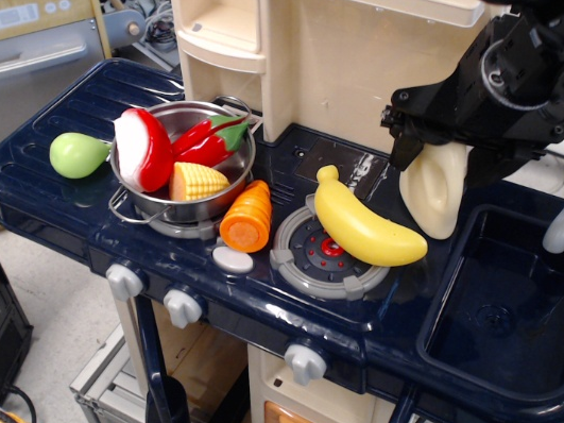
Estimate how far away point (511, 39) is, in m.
0.308
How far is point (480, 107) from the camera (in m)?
0.336
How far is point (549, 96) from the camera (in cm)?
30.5
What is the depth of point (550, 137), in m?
0.367
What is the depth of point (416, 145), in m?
0.375
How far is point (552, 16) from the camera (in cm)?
24.1
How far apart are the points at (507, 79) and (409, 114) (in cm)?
6.6
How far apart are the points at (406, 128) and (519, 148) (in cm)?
6.9
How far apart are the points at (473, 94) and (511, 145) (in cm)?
5.7
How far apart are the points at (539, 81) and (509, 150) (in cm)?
8.4
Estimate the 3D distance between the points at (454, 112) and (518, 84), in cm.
5.6
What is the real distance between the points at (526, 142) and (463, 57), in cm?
6.2
